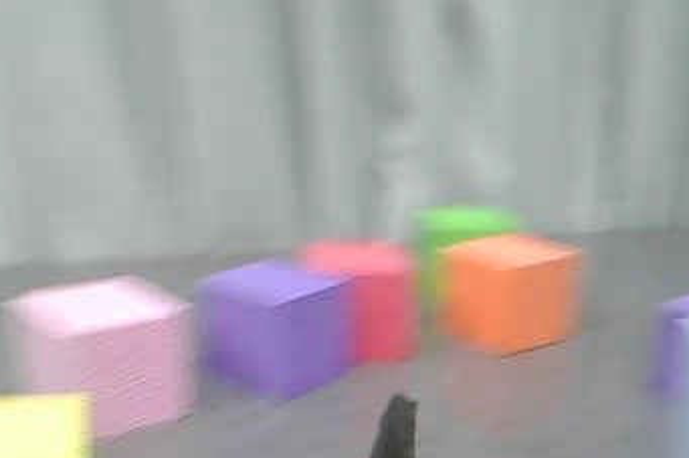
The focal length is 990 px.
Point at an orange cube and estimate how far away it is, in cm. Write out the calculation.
Location: (514, 281)
Endpoints: (445, 294), (578, 294)
Size in pixels = 578 - 445 = 133 px
Real size: about 8.8 cm
Depth = focal length * real size / size in pixels = 990 * 8.8 / 133 = 65.5 cm
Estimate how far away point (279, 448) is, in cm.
48.9
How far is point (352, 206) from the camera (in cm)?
86.0
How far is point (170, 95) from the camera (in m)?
0.768
